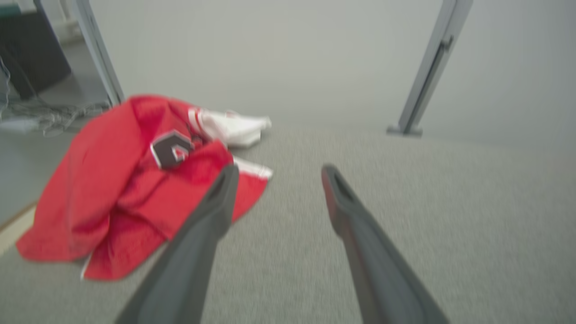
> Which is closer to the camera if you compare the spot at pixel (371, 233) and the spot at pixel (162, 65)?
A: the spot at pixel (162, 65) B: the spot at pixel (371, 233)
B
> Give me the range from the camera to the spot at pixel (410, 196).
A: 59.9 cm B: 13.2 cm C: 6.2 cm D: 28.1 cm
D
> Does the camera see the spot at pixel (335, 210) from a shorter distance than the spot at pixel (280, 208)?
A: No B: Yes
B
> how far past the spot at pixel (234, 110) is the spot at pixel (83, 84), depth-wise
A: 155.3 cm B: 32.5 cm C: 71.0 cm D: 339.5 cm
C
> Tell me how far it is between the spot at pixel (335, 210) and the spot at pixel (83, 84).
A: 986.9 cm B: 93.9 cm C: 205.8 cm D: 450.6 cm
C
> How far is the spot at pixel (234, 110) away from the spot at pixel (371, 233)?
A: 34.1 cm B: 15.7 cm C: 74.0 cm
C
